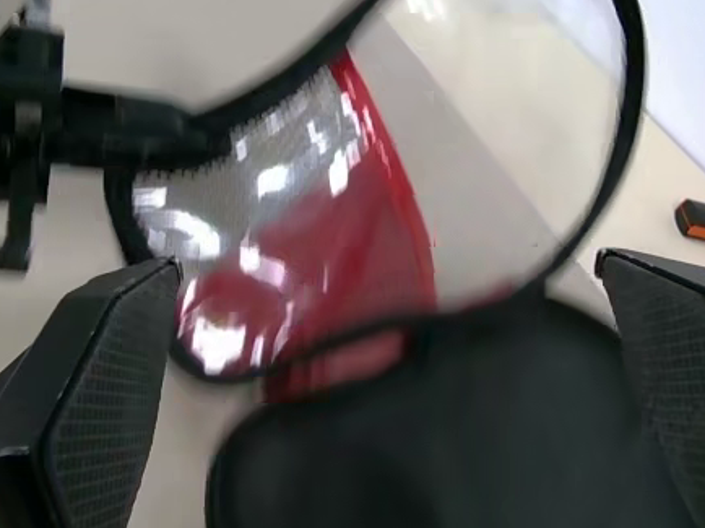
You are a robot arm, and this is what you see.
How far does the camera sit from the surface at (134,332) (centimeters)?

8.4 cm

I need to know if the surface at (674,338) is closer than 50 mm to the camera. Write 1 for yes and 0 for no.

0

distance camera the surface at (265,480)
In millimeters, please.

308 mm

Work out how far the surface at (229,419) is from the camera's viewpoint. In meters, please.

0.324 m

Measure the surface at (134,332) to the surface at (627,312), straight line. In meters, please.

0.073 m

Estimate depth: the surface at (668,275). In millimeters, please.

89 mm

